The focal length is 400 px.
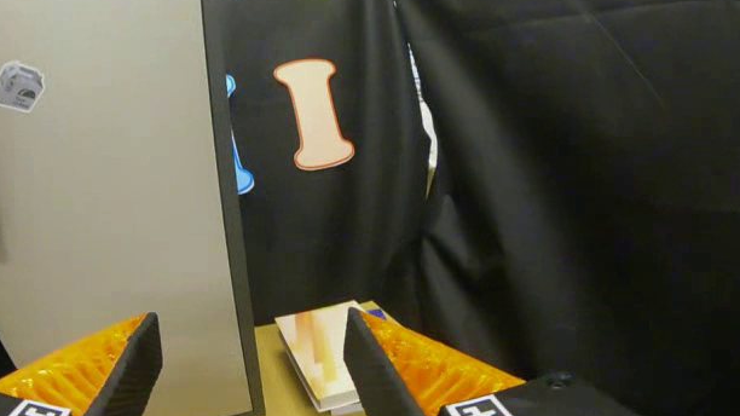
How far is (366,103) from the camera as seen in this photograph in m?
1.015

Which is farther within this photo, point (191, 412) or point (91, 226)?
point (191, 412)

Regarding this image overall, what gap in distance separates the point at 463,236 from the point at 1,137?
1.002 m

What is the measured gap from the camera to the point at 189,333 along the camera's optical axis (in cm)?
34.3

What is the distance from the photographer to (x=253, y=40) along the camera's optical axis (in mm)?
798

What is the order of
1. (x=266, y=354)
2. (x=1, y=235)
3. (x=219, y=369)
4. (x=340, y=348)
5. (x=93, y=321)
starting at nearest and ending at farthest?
(x=1, y=235) < (x=93, y=321) < (x=219, y=369) < (x=340, y=348) < (x=266, y=354)

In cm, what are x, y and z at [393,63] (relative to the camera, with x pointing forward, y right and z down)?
(102.2, 8.6, -45.3)

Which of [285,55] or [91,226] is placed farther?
[285,55]

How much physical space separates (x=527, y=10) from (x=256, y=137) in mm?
696

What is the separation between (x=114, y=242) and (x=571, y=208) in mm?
790

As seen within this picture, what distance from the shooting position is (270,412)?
583 mm

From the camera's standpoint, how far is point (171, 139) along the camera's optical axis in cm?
28.4

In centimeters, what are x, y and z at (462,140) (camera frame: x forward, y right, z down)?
(94.3, 24.1, -18.0)

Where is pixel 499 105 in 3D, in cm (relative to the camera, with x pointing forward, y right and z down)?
(82.7, 31.3, -24.7)

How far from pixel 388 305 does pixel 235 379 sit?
77.3cm

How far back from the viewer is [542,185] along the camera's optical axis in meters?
0.781

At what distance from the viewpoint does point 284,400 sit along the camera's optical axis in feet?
2.024

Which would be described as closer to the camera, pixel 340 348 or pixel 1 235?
pixel 1 235

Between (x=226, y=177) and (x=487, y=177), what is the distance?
0.707 metres

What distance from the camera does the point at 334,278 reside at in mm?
1031

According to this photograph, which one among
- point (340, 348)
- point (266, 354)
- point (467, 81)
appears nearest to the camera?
point (340, 348)

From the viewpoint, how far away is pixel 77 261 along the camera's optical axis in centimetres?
26.1

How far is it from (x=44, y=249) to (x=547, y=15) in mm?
903
